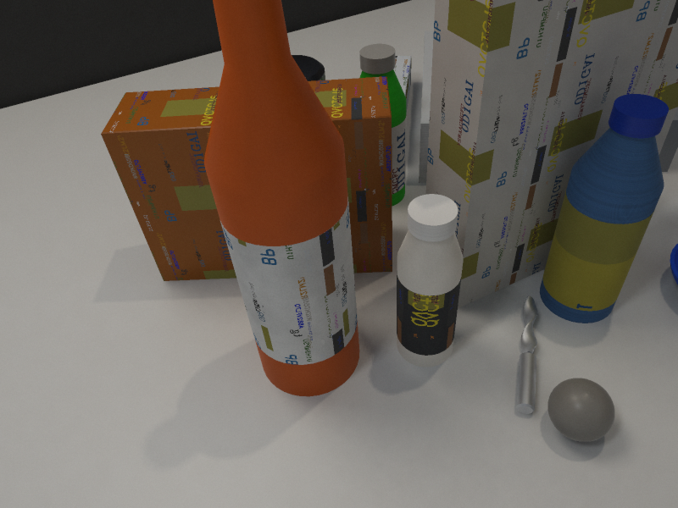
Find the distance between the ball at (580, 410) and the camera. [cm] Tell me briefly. About 33.8 cm.
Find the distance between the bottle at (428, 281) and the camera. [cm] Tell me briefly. About 34.6 cm.
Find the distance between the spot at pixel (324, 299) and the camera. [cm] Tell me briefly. About 33.4 cm.
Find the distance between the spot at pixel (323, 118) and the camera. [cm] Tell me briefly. About 27.9 cm.
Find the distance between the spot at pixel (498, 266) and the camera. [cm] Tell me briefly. About 43.6 cm.
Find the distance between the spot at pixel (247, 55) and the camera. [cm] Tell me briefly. About 24.6 cm.
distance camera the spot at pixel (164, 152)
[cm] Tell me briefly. 40.0 cm or so.
